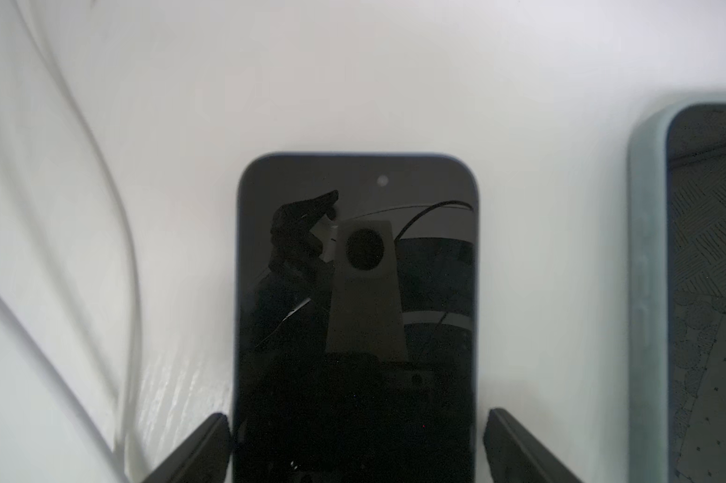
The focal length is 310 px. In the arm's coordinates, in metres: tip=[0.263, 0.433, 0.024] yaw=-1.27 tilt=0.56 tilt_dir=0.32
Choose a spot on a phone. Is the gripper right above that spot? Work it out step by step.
Phone: pixel (355, 411)
Where the gripper would land: (357, 429)
Gap right in the picture ≈ -0.001 m
Gap up in the picture ≈ 0.006 m
Picture right, in the arm's axes = (cos(yaw), sin(yaw)) = (cos(-1.27), sin(-1.27)) = (0.296, -0.955)
Picture up, in the arm's axes = (-sin(yaw), cos(yaw)) = (0.955, 0.296)
Move = gap right × picture right + gap up × picture up = -0.001 × (0.296, -0.955) + 0.006 × (0.955, 0.296) = (0.005, 0.003) m
Goal = tip + move = (0.263, 0.433) + (0.005, 0.003) = (0.268, 0.436) m
Distance to move = √(0.005² + 0.003²) = 0.006 m
Lined up (within 0.02 m)? 0.006 < 0.02, so yes
